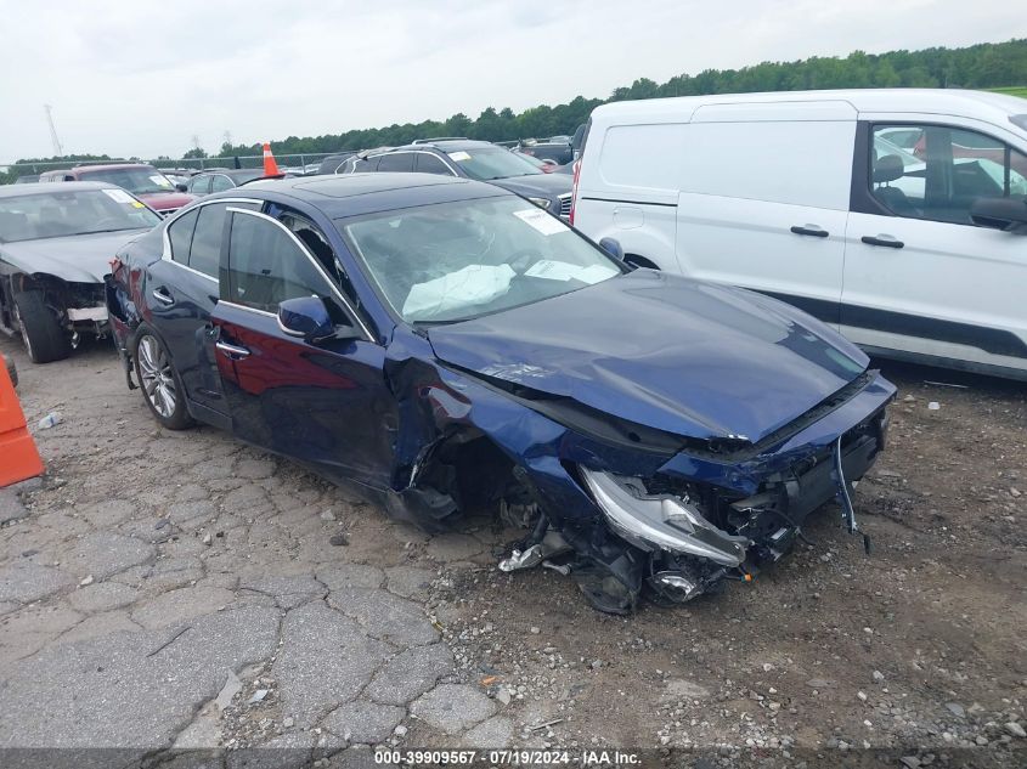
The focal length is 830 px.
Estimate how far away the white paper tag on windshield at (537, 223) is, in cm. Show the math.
Edges: (513, 214), (566, 229)
Actual size ≈ 31.5 cm
Size in pixels = √((566 - 513)² + (229 - 214)²) = 55 px
Depth = focal length × actual size / size in pixels = 830 × 31.5 / 55 = 475.4 cm
